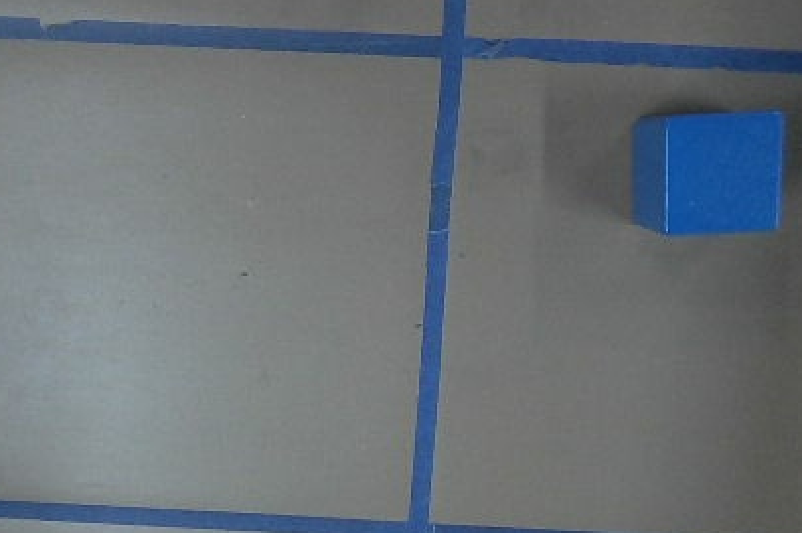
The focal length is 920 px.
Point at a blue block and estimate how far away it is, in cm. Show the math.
Pixel: (704, 168)
Opposite edges: (635, 172), (781, 172)
Span in the image = 781 - 635 = 146 px
Actual span: about 6.0 cm
Distance = focal length * actual span / span in the image = 920 * 6.0 / 146 = 37.8 cm
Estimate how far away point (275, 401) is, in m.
0.46
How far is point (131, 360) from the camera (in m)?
0.46
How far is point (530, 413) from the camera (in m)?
0.46
